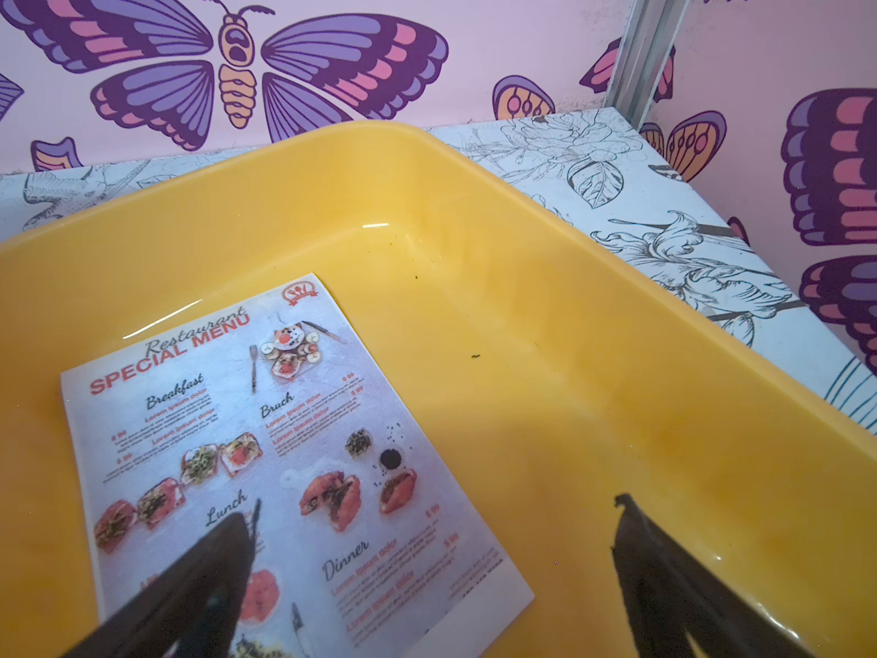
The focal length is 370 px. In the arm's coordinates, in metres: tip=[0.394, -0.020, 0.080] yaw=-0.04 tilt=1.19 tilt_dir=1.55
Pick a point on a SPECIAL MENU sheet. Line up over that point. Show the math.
SPECIAL MENU sheet: at (278, 456)
Going straight down, the gripper lands at: (438, 582)
Gap right in the picture ≈ -0.076 m
Gap up in the picture ≈ 0.046 m
Picture right, in the arm's axes = (cos(yaw), sin(yaw)) = (cos(-0.04), sin(-0.04)) = (0.999, -0.040)
Picture up, in the arm's axes = (-sin(yaw), cos(yaw)) = (0.040, 0.999)
Move = gap right × picture right + gap up × picture up = -0.076 × (0.999, -0.040) + 0.046 × (0.040, 0.999) = (-0.074, 0.049) m
Goal = tip + move = (0.394, -0.020) + (-0.074, 0.049) = (0.320, 0.029) m
Length of the move = √((-0.074)² + 0.049²) = 0.089 m
Lined up to begin with (within 0.02 m)? 0.089 ≥ 0.02, so no
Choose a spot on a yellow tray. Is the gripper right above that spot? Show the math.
Yellow tray: at (482, 251)
Going straight down, the gripper lands at: (438, 582)
Gap right in the picture ≈ 0.027 m
Gap up in the picture ≈ 0.149 m
Picture right, in the arm's axes = (cos(yaw), sin(yaw)) = (cos(-0.04), sin(-0.04)) = (0.999, -0.040)
Picture up, in the arm's axes = (-sin(yaw), cos(yaw)) = (0.040, 0.999)
Move = gap right × picture right + gap up × picture up = 0.027 × (0.999, -0.040) + 0.149 × (0.040, 0.999) = (0.033, 0.148) m
Goal = tip + move = (0.394, -0.020) + (0.033, 0.148) = (0.427, 0.128) m
Length of the move = √(0.033² + 0.148²) = 0.152 m
Lined up (within 0.02 m)? 0.152 ≥ 0.02, so no
